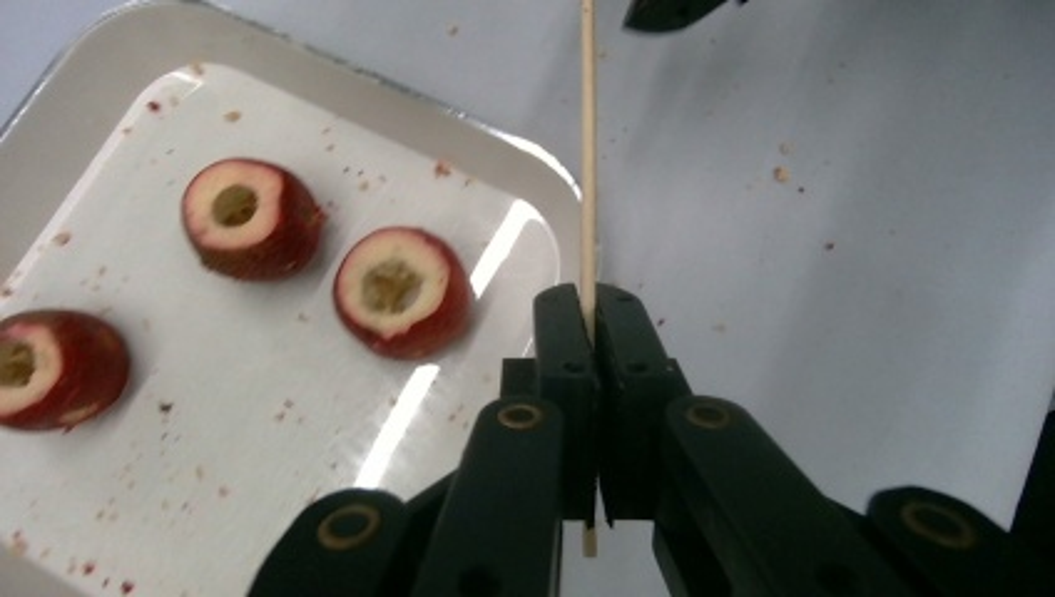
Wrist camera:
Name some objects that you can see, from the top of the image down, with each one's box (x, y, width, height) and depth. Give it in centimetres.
- white tray: [0, 5, 580, 590]; 13.5 cm
- cored red apple: [182, 159, 144, 122]; 12.8 cm
- cored red apple: [333, 226, 140, 132]; 12.1 cm
- cored red apple: [0, 308, 129, 122]; 12.0 cm

